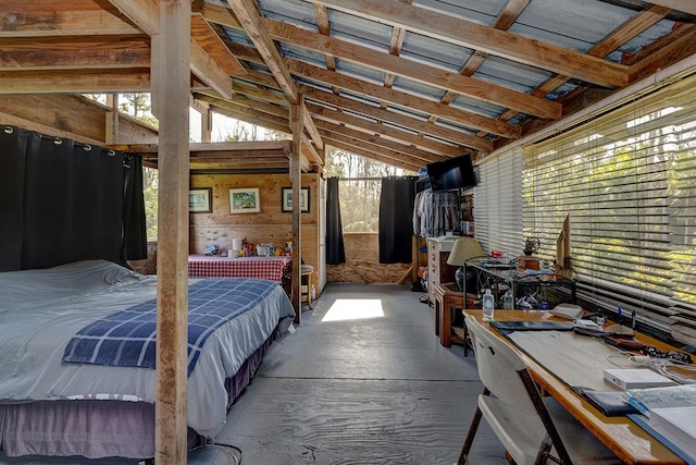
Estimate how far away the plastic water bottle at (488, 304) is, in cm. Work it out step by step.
Endpoints: (488, 288), (488, 321)
Real size ≈ 21.9 cm
Apparent size = 321 - 288 = 33 px
Focal length ≈ 340 px
Distance = focal length · real size / apparent size = 340 · 21.9 / 33 = 225.6 cm
